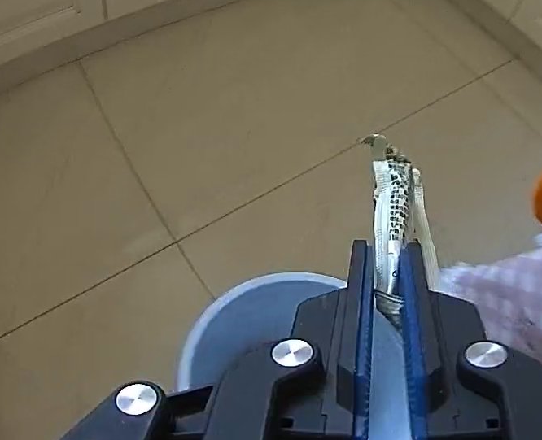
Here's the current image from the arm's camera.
> Please report the distance between the lens and pixel [330, 81]. Say it as you would aloud.
One thousand seventeen millimetres.
> Looking at this photo, is pixel [303, 82] farther from the camera than pixel [75, 341]? Return a boolean.
True
> Tell me by how much pixel [370, 0] is farther from the camera than pixel [193, 223]. Say it as you would aloud.
Three hundred twenty-three millimetres.
> Give me the direct distance from pixel [330, 81] to pixel [193, 223]. Say it as you would aloud.
Four hundred twenty-five millimetres.
> Need depth of pixel [284, 113] from the camera. Say it as you would aloud.
Nine hundred sixty-five millimetres.
> What depth does the camera see pixel [338, 219] at? Say it as you would aloud.
Eight hundred sixty-six millimetres.
> If I drew a straight line from pixel [370, 0] to pixel [284, 113], how long would it be? Say it as you would aloud.
Four hundred fifty-one millimetres.
